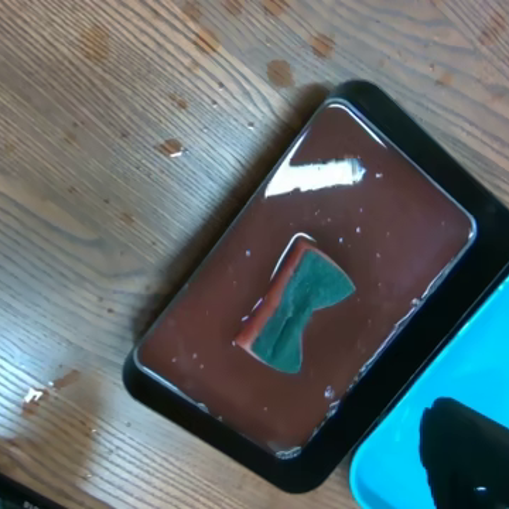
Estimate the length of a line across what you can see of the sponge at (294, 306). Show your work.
Actual span ≈ 9.6 cm
Opposite edges: (259, 358), (327, 258)
Apparent span = sqrt((327 - 259)^2 + (358 - 258)^2) = 121 px
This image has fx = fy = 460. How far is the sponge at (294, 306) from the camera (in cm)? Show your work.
Distance from the camera = focal length * actual span / apparent span = 460 * 9.6 / 121 = 36.5 cm
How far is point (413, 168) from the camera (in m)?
0.353
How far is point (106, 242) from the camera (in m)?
0.338
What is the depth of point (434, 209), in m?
0.362
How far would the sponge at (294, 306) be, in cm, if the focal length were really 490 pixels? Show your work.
Distance from the camera = focal length * actual span / apparent span = 490 * 9.6 / 121 = 38.9 cm
